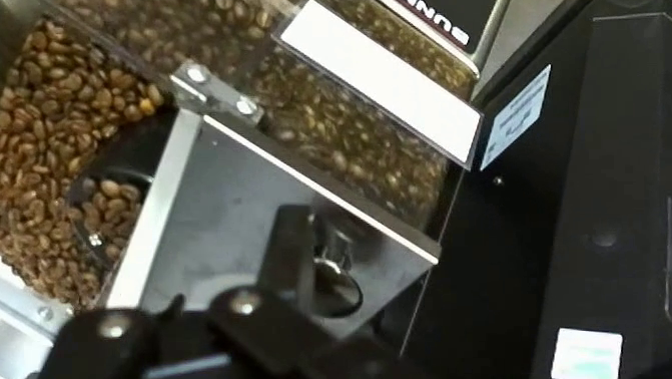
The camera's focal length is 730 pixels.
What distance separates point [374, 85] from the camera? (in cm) 34.0 centimeters
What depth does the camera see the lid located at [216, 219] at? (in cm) 31.9 centimeters
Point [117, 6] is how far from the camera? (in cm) 29.8 centimeters
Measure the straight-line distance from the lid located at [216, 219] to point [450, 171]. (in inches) 4.3 inches
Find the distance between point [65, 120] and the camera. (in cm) 38.7 centimeters
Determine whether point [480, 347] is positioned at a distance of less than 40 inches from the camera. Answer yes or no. Yes
